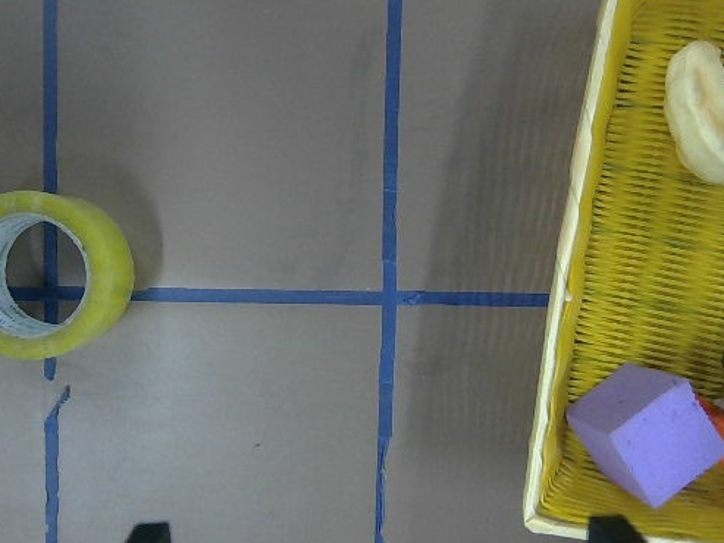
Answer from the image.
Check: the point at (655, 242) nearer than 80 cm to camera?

yep

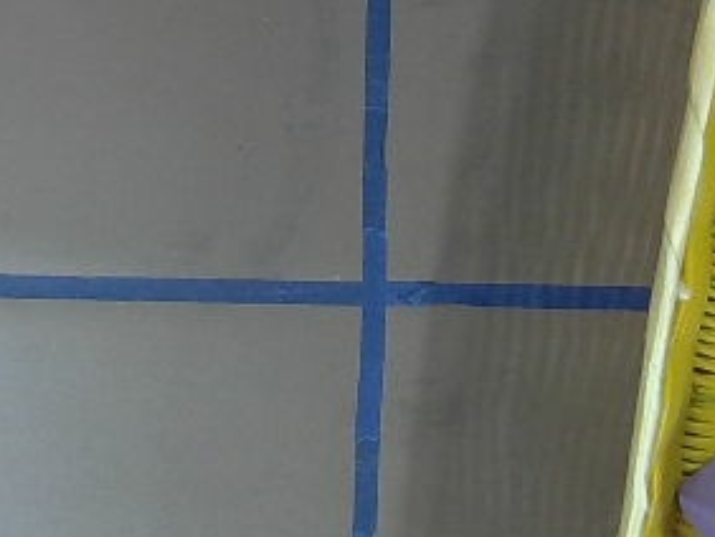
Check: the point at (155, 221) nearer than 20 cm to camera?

nope

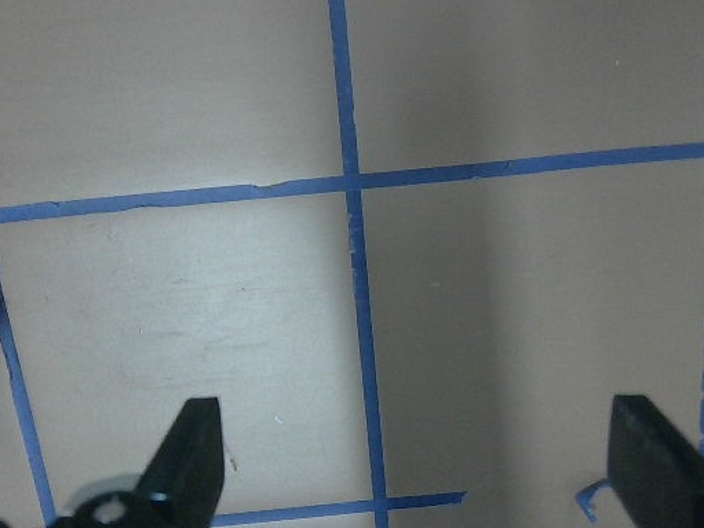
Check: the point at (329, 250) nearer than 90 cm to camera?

yep

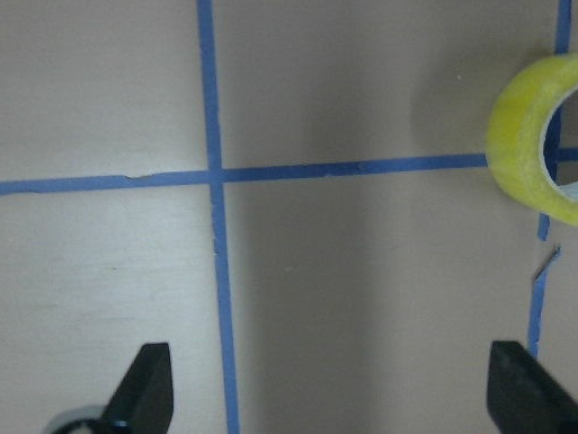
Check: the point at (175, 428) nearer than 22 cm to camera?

nope

